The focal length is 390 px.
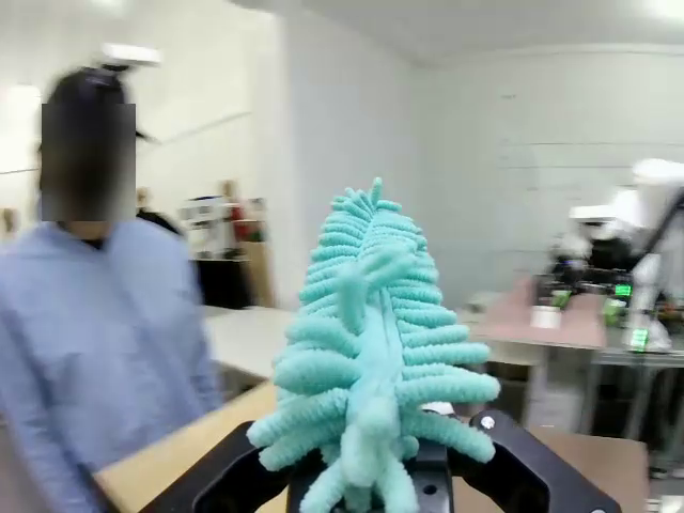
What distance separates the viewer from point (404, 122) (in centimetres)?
301.9

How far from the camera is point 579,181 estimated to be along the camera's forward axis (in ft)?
8.930

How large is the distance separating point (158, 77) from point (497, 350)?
465.8 cm

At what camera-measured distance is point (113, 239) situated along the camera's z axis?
23.69 inches

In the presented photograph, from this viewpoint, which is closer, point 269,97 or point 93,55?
point 269,97

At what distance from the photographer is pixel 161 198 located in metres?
4.499

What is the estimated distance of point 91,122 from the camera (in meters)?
0.447

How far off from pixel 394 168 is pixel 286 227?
122.6 centimetres

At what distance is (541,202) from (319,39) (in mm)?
2190

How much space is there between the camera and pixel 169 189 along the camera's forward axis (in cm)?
440.0

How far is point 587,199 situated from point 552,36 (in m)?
1.350

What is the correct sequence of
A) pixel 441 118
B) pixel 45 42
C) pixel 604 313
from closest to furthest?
pixel 604 313 → pixel 441 118 → pixel 45 42

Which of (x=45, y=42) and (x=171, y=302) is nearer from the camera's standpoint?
(x=171, y=302)

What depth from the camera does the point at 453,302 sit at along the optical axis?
3.590m

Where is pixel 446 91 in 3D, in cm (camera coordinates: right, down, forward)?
(91.3, -151.2, 312.3)

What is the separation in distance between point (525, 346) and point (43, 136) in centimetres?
196.1

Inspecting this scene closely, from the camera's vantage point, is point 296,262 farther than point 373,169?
No

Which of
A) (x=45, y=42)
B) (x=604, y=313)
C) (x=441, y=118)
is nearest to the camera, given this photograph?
(x=604, y=313)

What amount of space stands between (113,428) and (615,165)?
3.425 metres

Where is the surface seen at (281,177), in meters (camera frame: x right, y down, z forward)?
(-0.319, -0.438, 1.967)

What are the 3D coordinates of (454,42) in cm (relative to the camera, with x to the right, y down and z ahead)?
(87.2, -171.7, 260.3)

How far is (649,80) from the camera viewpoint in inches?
84.17

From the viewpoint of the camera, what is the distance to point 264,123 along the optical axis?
6.335 ft
